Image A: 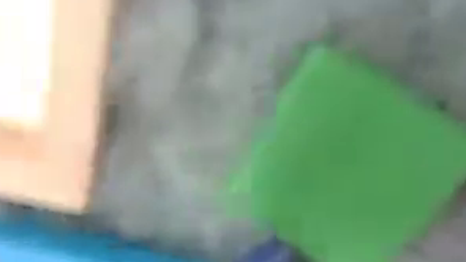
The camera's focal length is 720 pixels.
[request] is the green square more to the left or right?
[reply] right
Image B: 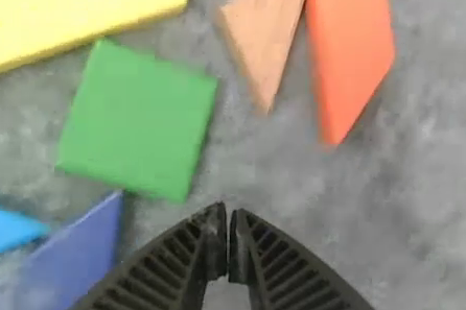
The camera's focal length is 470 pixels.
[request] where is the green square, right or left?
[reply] left
